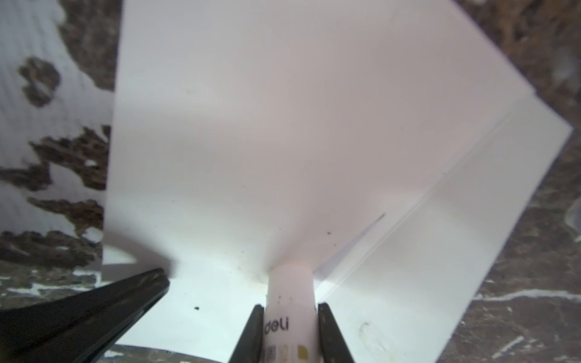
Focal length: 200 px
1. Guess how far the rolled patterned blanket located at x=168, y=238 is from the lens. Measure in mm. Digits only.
not visible
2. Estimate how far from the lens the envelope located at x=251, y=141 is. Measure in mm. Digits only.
67
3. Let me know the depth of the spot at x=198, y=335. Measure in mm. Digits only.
133
